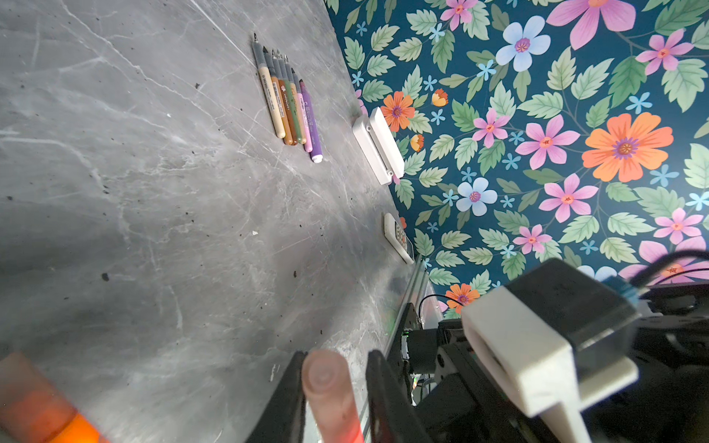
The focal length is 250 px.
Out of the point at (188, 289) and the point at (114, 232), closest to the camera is the point at (114, 232).
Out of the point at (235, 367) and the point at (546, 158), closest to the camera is the point at (235, 367).
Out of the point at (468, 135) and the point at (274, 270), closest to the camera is the point at (274, 270).
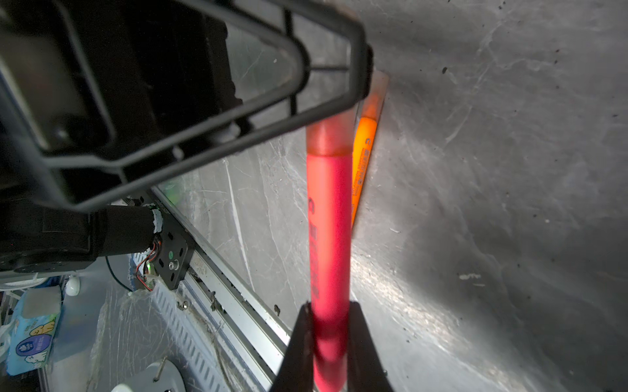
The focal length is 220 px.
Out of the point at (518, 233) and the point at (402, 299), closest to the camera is the point at (518, 233).
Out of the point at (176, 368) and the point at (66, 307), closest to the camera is the point at (176, 368).
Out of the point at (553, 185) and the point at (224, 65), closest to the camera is the point at (224, 65).
